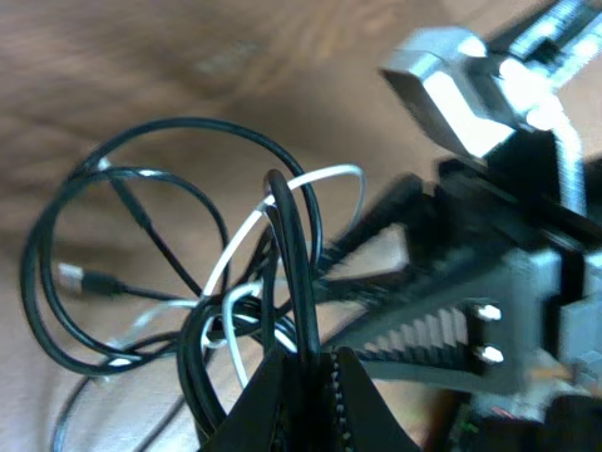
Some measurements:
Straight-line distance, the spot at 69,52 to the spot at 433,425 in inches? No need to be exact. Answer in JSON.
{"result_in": 19}
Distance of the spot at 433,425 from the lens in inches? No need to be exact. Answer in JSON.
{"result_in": 17}
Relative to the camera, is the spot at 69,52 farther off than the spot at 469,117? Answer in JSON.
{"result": true}
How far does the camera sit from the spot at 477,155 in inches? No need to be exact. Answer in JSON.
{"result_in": 6}
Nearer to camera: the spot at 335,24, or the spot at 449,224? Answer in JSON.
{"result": "spot at 449,224"}
